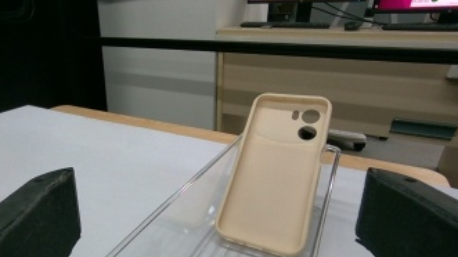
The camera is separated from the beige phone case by 0.273 m.
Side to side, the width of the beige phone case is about 0.079 m.
